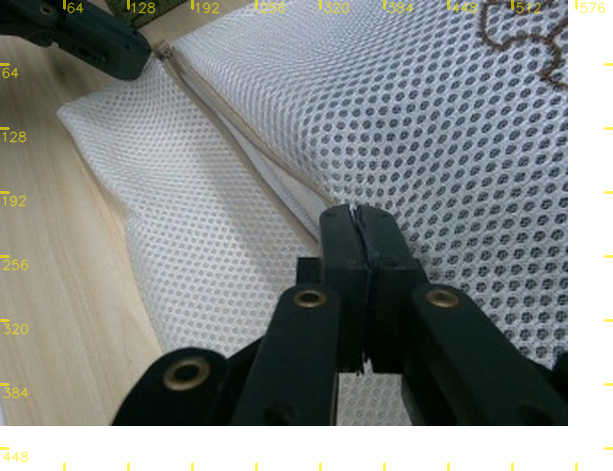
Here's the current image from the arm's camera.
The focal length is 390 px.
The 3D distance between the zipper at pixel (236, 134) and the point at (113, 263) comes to 4 in.
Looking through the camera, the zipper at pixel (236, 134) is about 8 in away.
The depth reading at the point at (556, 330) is 4 in.
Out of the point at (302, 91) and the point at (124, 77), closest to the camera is the point at (302, 91).
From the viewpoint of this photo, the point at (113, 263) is 8 in away.
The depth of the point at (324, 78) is 7 in.
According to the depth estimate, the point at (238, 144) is 8 in from the camera.
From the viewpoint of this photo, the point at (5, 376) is 8 in away.
